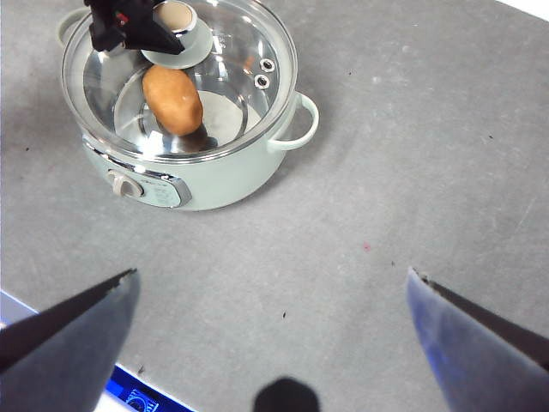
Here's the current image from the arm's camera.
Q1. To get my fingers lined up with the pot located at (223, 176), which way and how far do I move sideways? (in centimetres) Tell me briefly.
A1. It comes to 6.0cm to the left.

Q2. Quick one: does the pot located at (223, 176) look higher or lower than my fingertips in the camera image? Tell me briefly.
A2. The pot located at (223, 176) is higher in the camera image.

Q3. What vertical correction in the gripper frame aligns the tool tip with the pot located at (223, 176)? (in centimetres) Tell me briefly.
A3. Go 4.5cm down.

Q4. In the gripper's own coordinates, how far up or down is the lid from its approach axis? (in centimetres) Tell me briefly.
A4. Estimate: 8.4cm up.

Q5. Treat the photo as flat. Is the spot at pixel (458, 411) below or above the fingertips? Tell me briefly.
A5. In the photo, the spot at pixel (458, 411) is below the fingertips.

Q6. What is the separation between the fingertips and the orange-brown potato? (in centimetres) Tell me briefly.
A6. Distance is 34.4cm.

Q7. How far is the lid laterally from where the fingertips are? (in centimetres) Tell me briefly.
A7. About 3.6cm to the left.

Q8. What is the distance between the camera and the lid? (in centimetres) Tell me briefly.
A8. 45.0cm.

